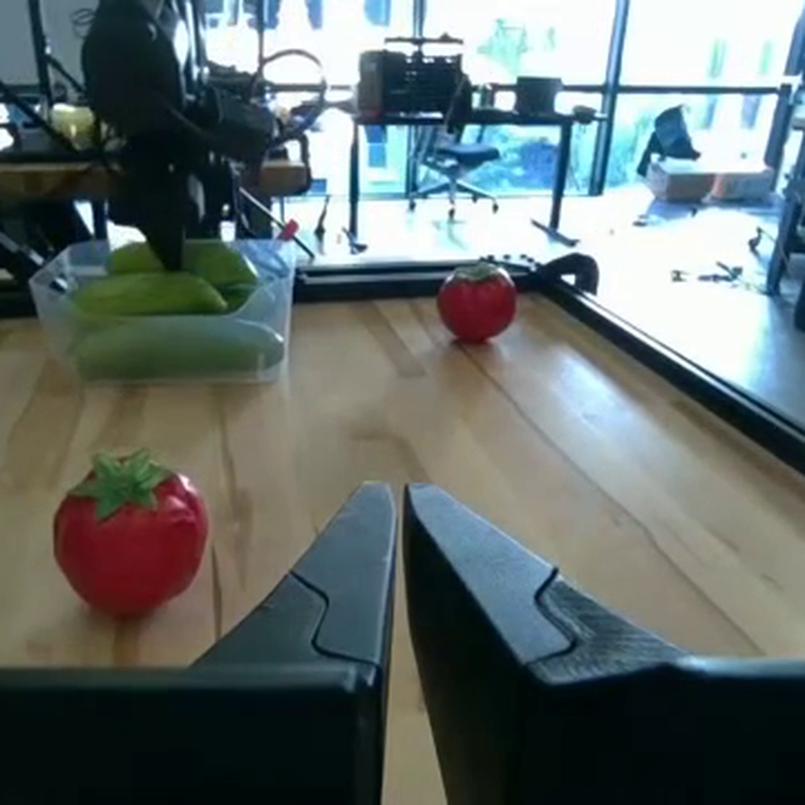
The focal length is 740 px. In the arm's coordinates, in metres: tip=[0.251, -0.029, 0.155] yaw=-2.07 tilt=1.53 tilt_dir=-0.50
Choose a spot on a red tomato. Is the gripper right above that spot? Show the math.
Red tomato: at (130, 522)
Where the gripper would land: below the image
Gap right in the image ≈ -0.098 m
Gap up in the image ≈ 0.169 m
Image right, in the arm's axes = (cos(yaw), sin(yaw)) = (cos(-2.07), sin(-2.07)) = (-0.479, -0.878)
Image up, in the arm's axes = (-sin(yaw), cos(yaw)) = (0.878, -0.479)
Move = gap right · image right + gap up · image up = -0.098 · (-0.479, -0.878) + 0.169 · (0.878, -0.479) = (0.195, 0.005) m
Target = tip + move = (0.251, -0.029) + (0.195, 0.005) = (0.446, -0.024) m
Distance to move = √(0.195² + 0.005²) = 0.195 m
Lined up (within 0.02 m)? 0.195 ≥ 0.02, so no
